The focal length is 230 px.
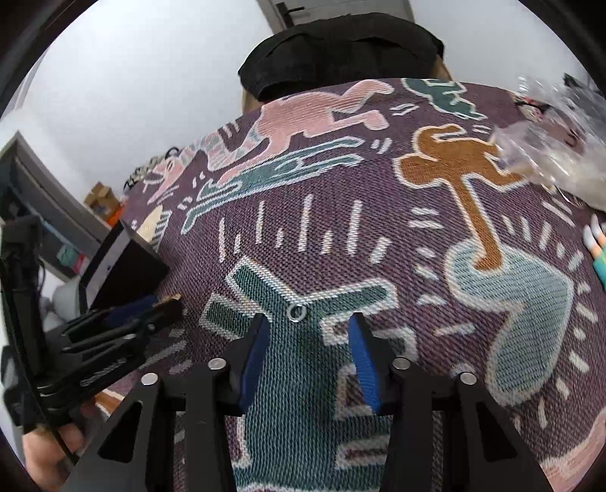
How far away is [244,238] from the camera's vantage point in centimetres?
20.9

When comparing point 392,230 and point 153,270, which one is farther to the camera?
point 153,270

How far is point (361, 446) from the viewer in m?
0.095

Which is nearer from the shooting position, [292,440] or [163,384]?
[163,384]

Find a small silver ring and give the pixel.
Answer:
[296,313]

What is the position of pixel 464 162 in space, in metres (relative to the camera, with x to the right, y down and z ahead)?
(0.152, -0.094, 0.171)

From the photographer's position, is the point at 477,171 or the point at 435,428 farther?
the point at 477,171

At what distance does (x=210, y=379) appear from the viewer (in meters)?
0.068

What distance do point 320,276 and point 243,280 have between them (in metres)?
0.064

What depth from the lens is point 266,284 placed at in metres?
0.174

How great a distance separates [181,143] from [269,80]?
152.2 centimetres

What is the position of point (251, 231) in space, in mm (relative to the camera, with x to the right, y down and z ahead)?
(-51, -27, 211)

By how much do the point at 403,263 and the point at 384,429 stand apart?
0.104 m

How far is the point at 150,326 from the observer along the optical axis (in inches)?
5.48

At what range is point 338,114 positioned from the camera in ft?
0.927

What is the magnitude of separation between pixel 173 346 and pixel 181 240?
13.0 cm

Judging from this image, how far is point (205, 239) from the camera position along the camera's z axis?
23.1 centimetres

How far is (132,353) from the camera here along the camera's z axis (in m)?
0.101
